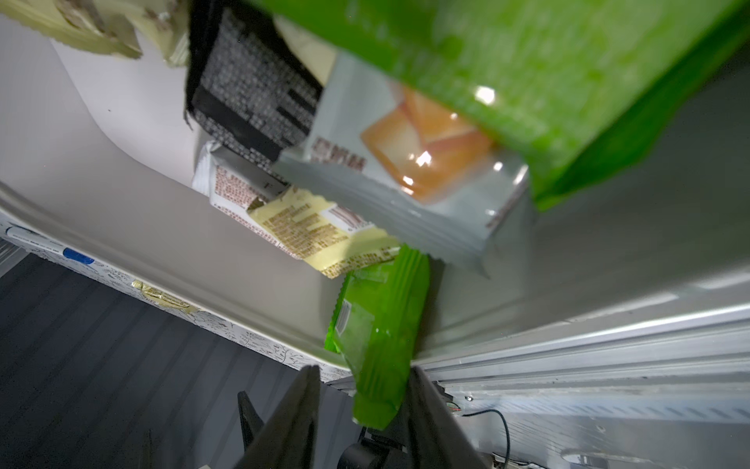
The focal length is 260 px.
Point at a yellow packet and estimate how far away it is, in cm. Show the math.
Location: (340, 243)
Edge pixels: (268, 203), (374, 264)
Apparent size = √((374 - 268)² + (264 - 203)²) = 122 px
Physical size ≈ 4.6 cm
Depth = focal length · physical size / apparent size = 260 · 4.6 / 122 = 9.8 cm
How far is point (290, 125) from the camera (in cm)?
8.3
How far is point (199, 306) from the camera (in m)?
0.133
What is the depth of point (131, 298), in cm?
60.1
